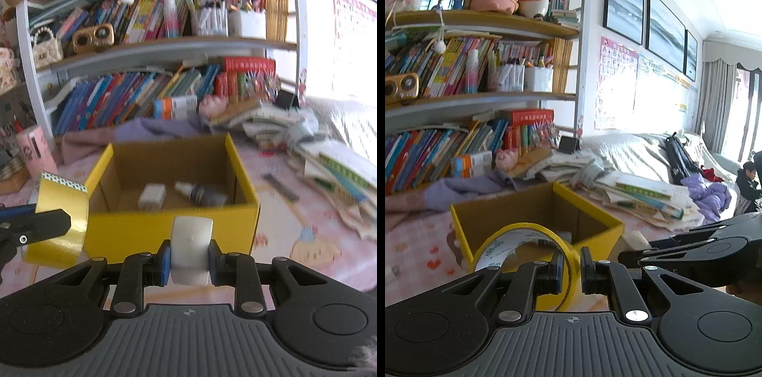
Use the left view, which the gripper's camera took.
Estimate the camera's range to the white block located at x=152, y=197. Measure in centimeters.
Somewhere near 41.3 cm.
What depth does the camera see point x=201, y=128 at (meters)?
Point x=201, y=128 sits about 0.698 m away.
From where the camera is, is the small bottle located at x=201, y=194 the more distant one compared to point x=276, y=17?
no
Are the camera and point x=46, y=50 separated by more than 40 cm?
yes
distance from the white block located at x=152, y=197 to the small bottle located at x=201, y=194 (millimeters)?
About 94 mm apart.
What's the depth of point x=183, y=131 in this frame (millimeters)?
That's 697 mm.
